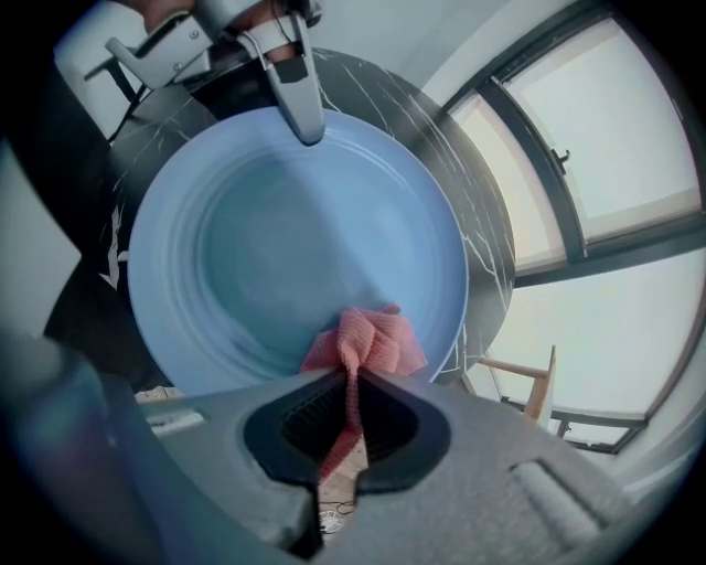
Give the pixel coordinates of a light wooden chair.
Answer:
[541,396]

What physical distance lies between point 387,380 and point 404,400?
2.3 centimetres

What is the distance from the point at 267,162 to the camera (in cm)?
10.8

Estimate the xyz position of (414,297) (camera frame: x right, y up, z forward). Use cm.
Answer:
(5.4, -1.3, 14.3)

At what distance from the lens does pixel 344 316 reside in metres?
0.117

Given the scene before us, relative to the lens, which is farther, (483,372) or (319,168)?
(483,372)

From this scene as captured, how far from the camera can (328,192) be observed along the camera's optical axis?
0.129 m

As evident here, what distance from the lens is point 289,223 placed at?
11.4 cm

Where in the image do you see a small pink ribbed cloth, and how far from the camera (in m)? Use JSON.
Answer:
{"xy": [365, 341], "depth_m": 0.109}

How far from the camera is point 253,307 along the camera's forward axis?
0.319 feet

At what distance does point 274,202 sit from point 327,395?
13.2 centimetres

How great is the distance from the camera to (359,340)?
0.357ft

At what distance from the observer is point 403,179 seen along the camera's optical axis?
148mm

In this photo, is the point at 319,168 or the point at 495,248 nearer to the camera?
the point at 319,168

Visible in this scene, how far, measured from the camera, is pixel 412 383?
80mm

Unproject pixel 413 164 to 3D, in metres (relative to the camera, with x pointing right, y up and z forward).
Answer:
(0.058, 0.116, 0.138)

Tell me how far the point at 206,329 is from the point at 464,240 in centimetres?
29.4

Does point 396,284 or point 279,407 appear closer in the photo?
point 279,407

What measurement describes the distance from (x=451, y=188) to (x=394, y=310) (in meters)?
0.233
